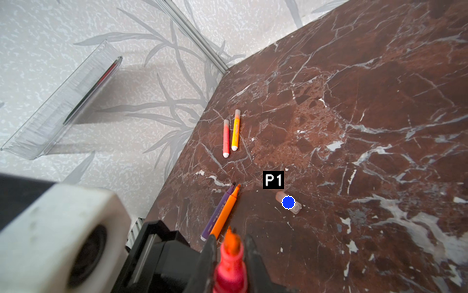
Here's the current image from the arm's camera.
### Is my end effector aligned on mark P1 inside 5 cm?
no

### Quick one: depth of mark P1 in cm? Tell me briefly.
About 24.2 cm.

